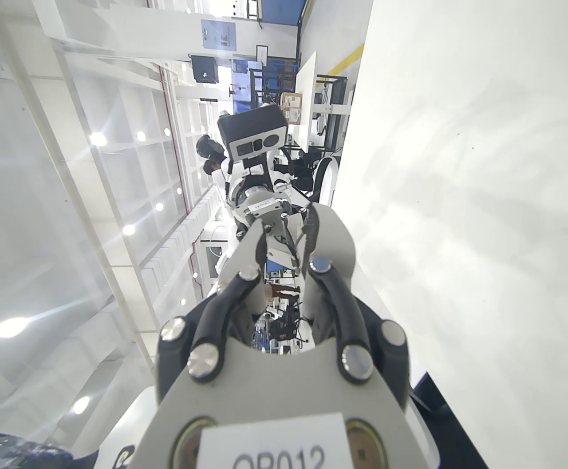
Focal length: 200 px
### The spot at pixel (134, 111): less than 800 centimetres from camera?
Yes

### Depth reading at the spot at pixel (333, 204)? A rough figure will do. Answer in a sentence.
In camera coordinates, the spot at pixel (333, 204) has a depth of 65 centimetres.

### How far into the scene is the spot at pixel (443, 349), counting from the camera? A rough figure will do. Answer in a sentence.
From where the picture was taken, the spot at pixel (443, 349) is about 24 centimetres away.

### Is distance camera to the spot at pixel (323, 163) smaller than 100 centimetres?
No

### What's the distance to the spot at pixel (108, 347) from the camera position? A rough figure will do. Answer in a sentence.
The spot at pixel (108, 347) sits 350 centimetres from the camera.

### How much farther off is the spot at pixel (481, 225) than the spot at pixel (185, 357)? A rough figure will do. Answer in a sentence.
The depth offset of the spot at pixel (481, 225) relative to the spot at pixel (185, 357) is 13 centimetres.

